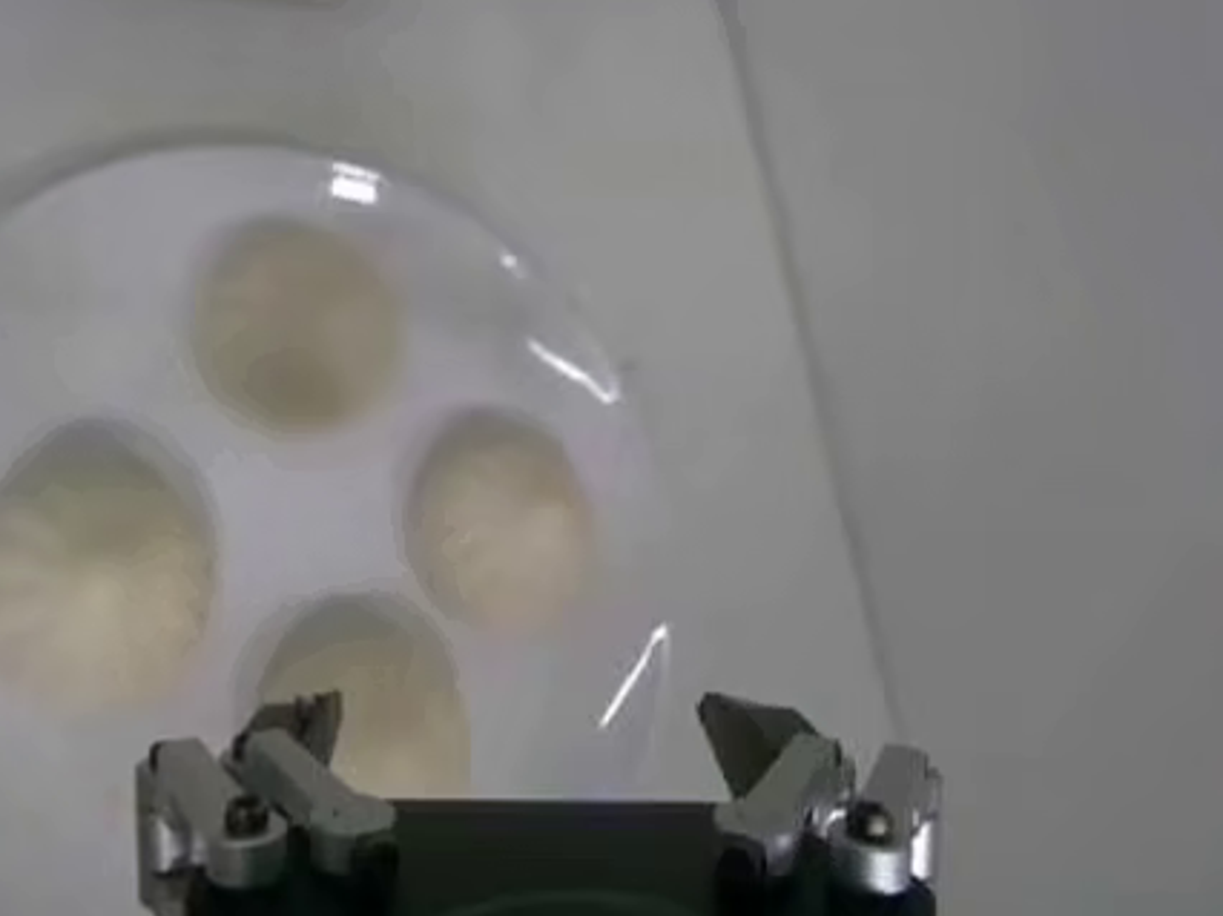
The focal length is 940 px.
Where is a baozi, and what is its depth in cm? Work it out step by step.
Position in the image: (302, 325)
Edge pixels: (190, 325), (400, 325)
Span in pixels = 400 − 190 = 210 px
Physical span ≈ 8.3 cm
Depth = focal length × physical span / span in pixels = 940 × 8.3 / 210 = 37.2 cm
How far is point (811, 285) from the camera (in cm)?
50.6
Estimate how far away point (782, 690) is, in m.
0.444
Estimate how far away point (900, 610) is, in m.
0.495
